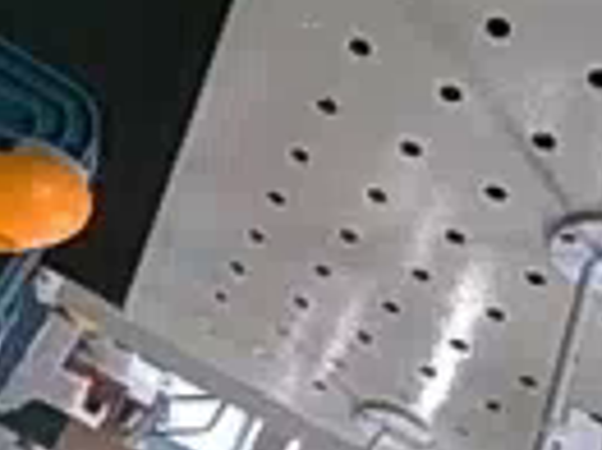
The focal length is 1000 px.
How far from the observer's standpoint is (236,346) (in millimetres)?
465

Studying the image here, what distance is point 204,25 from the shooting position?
1.099ft

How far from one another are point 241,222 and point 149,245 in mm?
59

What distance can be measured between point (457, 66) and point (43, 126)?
13.7 cm

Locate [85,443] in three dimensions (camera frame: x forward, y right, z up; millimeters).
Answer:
(418, -93, -94)

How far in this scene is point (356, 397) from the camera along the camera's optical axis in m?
0.456

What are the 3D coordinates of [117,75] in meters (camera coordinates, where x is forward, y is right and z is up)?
(0.376, -0.071, 0.057)

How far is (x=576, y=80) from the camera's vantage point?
0.275 metres

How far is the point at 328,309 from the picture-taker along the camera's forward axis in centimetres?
40.9

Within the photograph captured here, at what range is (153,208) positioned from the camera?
43.2 cm

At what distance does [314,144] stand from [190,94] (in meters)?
0.059

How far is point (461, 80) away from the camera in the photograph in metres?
0.290

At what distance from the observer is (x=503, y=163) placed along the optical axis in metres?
0.308

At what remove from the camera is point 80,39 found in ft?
1.207

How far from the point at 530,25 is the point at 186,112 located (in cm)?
14.9

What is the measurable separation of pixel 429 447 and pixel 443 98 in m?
0.218

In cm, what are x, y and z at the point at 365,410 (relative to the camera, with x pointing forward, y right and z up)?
(46.1, 2.6, -8.4)

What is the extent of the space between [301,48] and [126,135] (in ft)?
0.410
